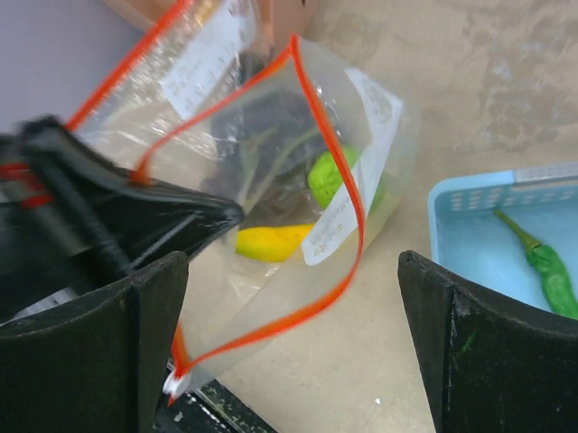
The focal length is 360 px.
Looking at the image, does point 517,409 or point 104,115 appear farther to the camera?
point 104,115

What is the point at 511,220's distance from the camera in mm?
335

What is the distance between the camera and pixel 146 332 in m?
0.109

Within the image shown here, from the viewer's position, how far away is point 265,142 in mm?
352

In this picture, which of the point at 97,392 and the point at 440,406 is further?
the point at 440,406

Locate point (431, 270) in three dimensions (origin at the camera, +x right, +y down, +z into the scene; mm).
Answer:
(46, 16, 119)

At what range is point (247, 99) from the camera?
33.5 cm

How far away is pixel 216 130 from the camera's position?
1.142 ft

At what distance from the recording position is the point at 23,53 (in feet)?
1.648

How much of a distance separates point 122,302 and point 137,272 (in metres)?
0.026

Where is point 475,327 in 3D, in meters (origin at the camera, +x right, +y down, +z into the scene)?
(0.045, 0.026, 0.087)

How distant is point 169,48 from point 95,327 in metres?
0.345

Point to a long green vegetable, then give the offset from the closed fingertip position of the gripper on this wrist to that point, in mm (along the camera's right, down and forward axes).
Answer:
(542, 266), offset (220, 24, 161)

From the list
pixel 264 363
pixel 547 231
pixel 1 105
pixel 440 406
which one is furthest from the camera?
pixel 1 105

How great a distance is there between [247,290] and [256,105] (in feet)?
0.730

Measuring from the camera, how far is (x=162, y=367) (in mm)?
122

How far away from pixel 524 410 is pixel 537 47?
1.339 ft

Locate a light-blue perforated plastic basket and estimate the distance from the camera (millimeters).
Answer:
[479, 189], 286 millimeters

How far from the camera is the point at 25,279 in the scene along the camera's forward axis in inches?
6.22
